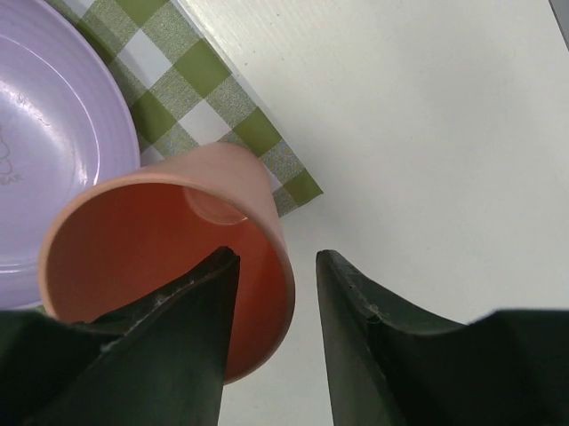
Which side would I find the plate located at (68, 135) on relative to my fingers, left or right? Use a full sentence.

With the gripper as reference, the plate located at (68, 135) sits to the left.

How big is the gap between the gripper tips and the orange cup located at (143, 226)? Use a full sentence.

Distance from the claw tips to the orange cup located at (143, 226) is estimated at 7.3 centimeters.

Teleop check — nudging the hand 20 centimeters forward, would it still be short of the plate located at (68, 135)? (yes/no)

no

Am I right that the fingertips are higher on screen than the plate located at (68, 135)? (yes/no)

No.

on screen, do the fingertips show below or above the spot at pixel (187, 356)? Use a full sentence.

The fingertips appear above the spot at pixel (187, 356) in the picture.

